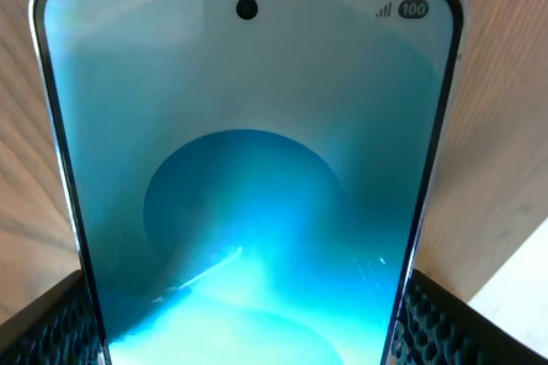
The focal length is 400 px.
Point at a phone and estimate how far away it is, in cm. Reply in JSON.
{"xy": [248, 86], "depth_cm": 7.0}
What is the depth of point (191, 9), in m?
0.07
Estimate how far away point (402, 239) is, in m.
0.08
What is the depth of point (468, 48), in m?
0.24
